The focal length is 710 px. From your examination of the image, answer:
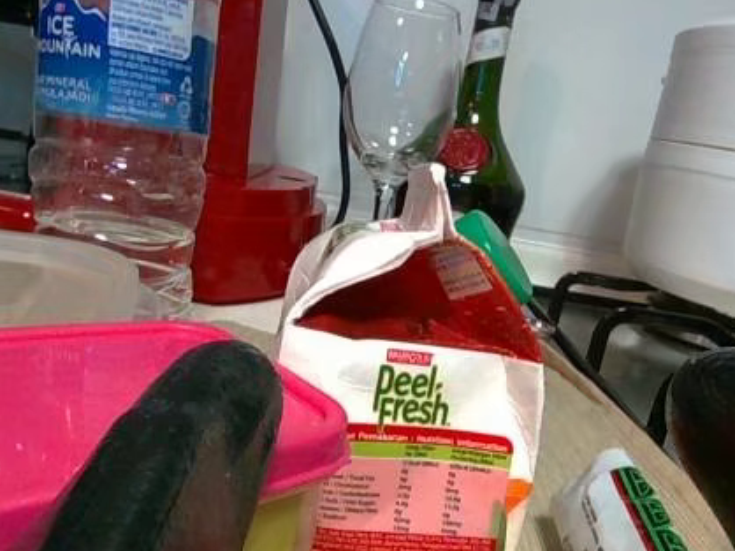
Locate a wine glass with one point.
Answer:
(400, 85)

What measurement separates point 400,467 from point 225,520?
8.9 centimetres

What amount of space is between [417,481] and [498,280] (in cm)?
5.0

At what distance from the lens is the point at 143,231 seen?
27.9cm

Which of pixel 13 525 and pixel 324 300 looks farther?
pixel 324 300

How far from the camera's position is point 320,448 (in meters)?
0.121

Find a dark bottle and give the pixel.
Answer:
(484, 104)

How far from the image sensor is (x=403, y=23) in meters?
0.455

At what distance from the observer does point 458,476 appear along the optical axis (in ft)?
0.534

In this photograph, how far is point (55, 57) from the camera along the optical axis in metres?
0.262

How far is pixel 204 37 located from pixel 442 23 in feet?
0.749

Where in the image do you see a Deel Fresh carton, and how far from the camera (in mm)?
(422, 439), 162 mm

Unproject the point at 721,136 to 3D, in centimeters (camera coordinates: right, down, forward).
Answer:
(20.7, -8.1, 40.4)

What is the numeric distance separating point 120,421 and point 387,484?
98 mm

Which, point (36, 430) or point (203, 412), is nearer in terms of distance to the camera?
point (203, 412)

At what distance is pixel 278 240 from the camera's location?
44.5 centimetres

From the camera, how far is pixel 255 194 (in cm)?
42.5

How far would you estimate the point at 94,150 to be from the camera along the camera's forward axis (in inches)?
10.58

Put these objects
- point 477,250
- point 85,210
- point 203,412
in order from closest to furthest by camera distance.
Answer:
point 203,412
point 477,250
point 85,210

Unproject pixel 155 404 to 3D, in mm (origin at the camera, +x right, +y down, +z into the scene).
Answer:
(-22, 14, 75)
